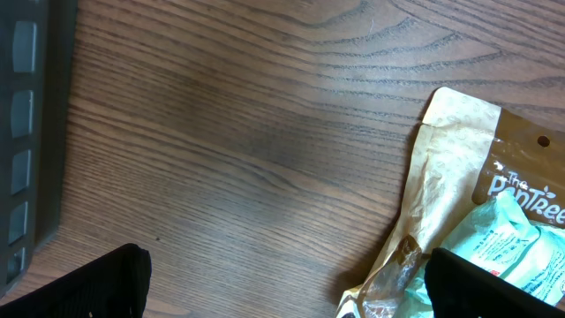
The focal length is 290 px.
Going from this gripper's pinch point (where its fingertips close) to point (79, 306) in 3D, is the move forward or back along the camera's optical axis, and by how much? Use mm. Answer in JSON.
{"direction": "back", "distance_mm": 28}

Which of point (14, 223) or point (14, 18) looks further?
point (14, 223)

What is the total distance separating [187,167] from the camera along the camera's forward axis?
0.22 meters

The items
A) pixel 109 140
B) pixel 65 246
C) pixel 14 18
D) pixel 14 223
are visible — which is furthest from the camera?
pixel 65 246

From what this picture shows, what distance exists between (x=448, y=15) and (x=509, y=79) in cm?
6.0

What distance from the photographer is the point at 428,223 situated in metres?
0.19

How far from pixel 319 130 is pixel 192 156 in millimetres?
97

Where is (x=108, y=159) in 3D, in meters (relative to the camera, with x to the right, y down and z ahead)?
(-0.136, 0.000, 0.221)

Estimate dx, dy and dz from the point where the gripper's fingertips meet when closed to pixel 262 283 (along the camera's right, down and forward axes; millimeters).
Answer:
(-17, 74, 153)

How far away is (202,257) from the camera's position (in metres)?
0.24

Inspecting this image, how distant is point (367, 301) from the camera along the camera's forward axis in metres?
0.22

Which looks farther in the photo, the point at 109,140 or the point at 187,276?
the point at 187,276

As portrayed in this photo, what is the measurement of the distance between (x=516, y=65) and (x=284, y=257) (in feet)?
0.70

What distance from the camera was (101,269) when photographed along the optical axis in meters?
0.07

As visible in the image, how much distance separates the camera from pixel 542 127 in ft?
0.65

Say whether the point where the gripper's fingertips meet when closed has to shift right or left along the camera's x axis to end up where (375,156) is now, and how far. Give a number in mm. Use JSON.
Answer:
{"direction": "right", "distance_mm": 68}

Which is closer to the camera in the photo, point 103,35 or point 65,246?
point 103,35

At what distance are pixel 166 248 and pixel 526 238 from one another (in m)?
0.25

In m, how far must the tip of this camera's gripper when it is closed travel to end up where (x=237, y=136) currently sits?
0.13

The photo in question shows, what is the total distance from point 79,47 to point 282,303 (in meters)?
0.26

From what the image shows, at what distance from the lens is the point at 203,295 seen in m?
0.26

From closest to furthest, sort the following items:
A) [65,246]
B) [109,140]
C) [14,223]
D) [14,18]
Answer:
[14,18] < [14,223] < [109,140] < [65,246]

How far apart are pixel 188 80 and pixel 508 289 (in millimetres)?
198

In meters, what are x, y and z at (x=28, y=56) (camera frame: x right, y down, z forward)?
(-0.136, -0.055, 0.151)

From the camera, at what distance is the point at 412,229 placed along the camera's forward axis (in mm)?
201

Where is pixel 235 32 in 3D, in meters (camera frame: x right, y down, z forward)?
(-0.032, -0.084, 0.189)

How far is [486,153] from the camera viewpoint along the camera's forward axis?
18.8 cm
